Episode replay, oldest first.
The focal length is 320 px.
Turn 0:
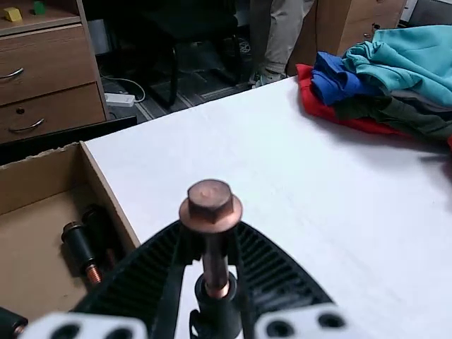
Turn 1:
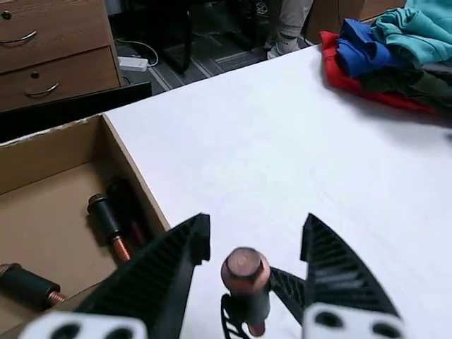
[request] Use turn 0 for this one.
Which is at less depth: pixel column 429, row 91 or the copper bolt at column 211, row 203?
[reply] the copper bolt at column 211, row 203
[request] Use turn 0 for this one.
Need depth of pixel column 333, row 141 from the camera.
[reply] 0.399m
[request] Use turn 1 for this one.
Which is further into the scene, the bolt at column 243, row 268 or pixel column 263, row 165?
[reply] pixel column 263, row 165
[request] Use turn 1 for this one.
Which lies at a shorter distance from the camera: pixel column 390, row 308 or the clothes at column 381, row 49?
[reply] pixel column 390, row 308
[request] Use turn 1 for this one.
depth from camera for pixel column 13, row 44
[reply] 0.921m
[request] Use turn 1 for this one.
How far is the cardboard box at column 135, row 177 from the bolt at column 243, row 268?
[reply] 0.149m
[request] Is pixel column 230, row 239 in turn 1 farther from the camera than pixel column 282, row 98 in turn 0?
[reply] no
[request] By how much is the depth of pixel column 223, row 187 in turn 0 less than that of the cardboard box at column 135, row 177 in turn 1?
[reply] 0.134m
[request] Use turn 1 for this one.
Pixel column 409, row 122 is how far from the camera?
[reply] 0.382m
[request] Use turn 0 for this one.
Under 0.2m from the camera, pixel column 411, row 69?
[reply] no
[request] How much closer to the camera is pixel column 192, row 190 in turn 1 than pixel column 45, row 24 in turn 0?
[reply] 0.617m
